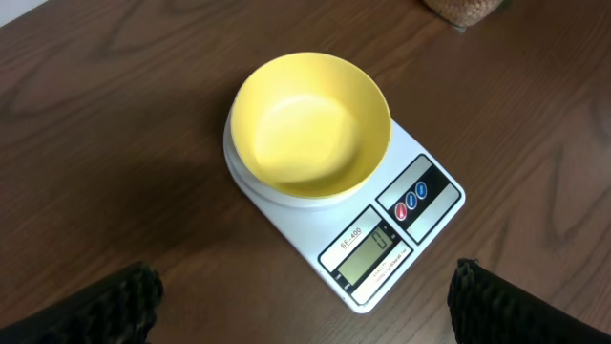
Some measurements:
Query: Depth comparison between the surface at <98, 184> and the surface at <595, 32>: which is farther?
Result: the surface at <595, 32>
Query: Looking at this photo, is the surface at <510, 58> or the surface at <172, 218> farther from where the picture was taken?
Result: the surface at <510, 58>
Query: What's the distance to the surface at <263, 152> from the camera position?
Result: 27.1 cm
Query: Looking at this photo, what's the depth of the surface at <458, 91>?
Result: 34.7 cm
Query: In three-dimensional space, how far apart are the surface at <595, 32> and the surface at <263, 152>?
Result: 44.8 cm
Query: At what distance from the camera does the surface at <568, 54> appear?
Result: 37.4 cm
